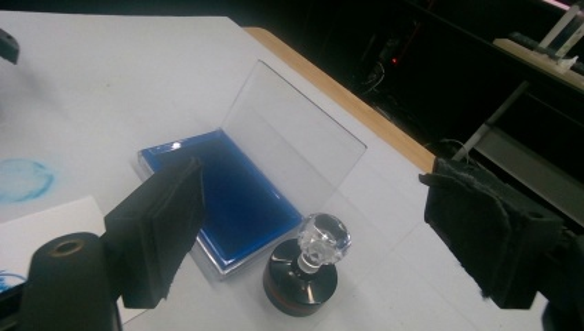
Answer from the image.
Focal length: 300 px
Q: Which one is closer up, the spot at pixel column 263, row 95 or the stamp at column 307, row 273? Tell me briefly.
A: The stamp at column 307, row 273, it seems.
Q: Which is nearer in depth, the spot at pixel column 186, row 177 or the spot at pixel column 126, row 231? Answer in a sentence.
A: The spot at pixel column 126, row 231 is closer to the camera.
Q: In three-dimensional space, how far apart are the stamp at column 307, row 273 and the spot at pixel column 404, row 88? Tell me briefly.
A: About 193.0 cm.
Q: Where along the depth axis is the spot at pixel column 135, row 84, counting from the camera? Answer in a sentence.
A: The depth is 35.3 cm.
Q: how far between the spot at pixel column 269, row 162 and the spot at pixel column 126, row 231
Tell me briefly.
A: Approximately 23.7 cm.
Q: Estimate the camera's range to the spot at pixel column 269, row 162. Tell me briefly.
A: Roughly 29.9 cm from the viewpoint.
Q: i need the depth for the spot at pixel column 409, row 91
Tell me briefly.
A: 187.2 cm from the camera.
